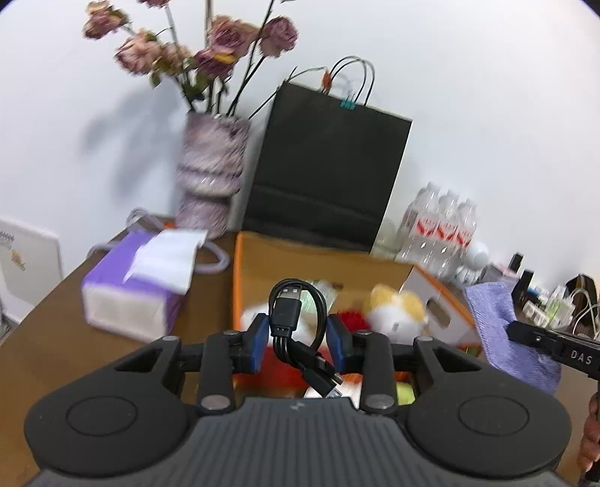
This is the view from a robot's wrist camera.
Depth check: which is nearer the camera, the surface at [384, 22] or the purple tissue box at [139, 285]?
the purple tissue box at [139, 285]
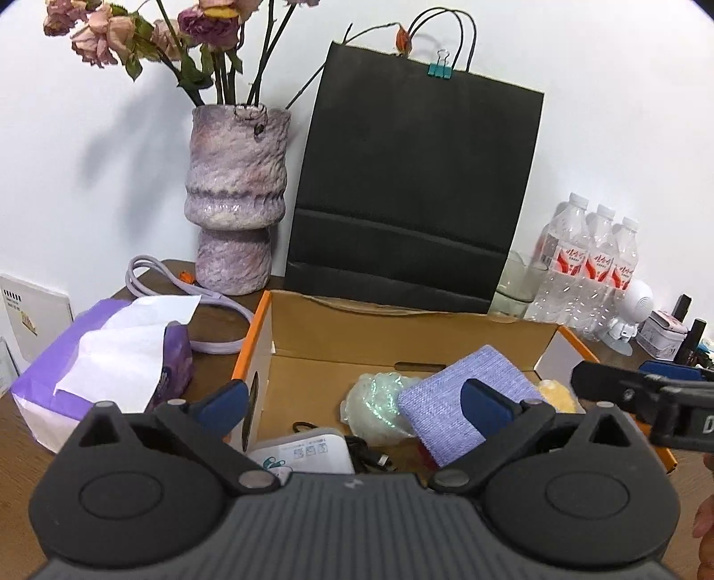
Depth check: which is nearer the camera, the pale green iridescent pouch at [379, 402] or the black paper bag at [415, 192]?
the pale green iridescent pouch
